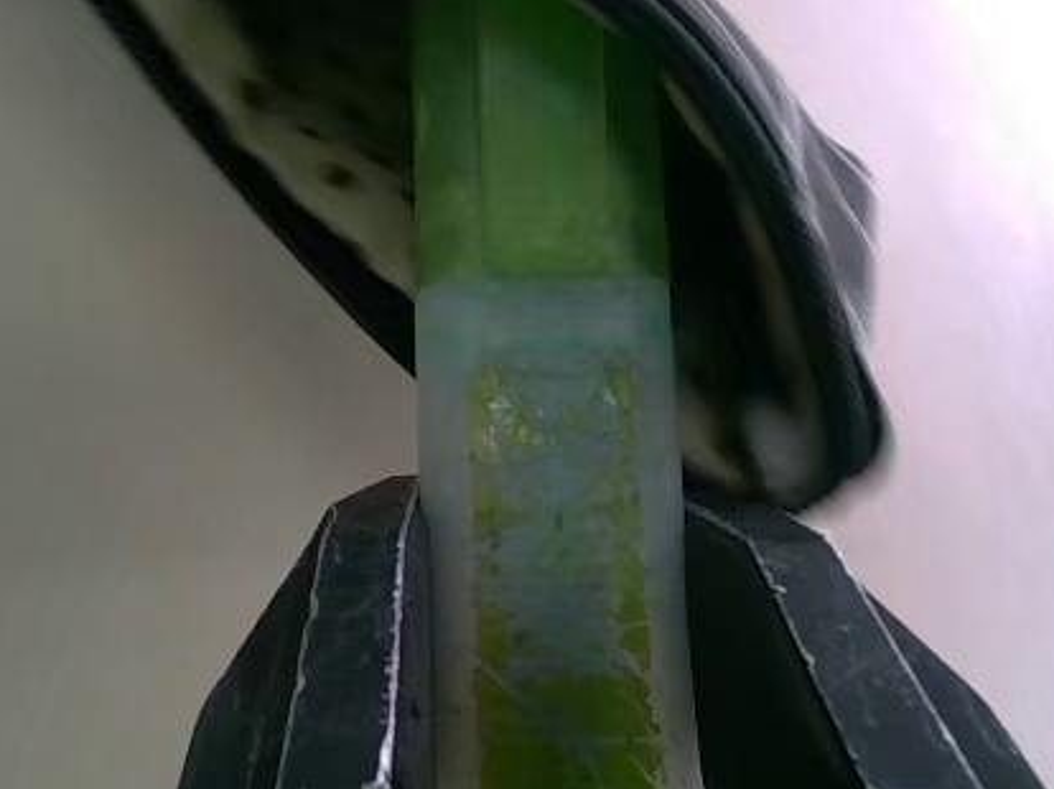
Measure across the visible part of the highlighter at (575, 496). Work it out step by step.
Actual size ≈ 2.2 cm
Edge pixels: (421, 502), (680, 492)
Size in the image = √((680 − 421)² + (502 − 492)²) = 259 px
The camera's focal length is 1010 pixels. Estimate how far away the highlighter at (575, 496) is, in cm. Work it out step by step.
Depth = focal length × actual size ÷ size in the image = 1010 × 2.2 ÷ 259 = 8.6 cm
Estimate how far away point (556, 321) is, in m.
0.086
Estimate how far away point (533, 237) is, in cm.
8.7
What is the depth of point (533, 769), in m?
0.080
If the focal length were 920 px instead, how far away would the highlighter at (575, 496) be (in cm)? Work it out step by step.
Depth = focal length × actual size ÷ size in the image = 920 × 2.2 ÷ 259 = 7.8 cm
